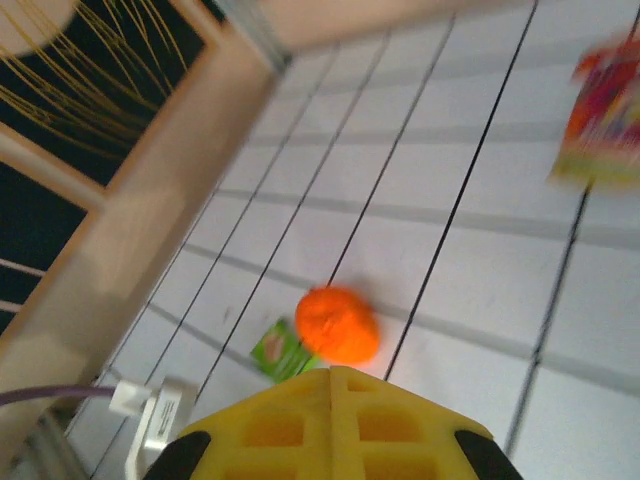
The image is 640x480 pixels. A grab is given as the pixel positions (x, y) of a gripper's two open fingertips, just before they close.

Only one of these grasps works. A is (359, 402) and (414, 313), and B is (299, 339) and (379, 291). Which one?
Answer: B

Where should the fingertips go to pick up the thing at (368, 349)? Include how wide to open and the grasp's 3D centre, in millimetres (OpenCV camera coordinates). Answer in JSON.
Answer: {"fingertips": [[315, 367], [366, 287]], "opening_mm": 81, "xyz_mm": [19, 72, 343]}

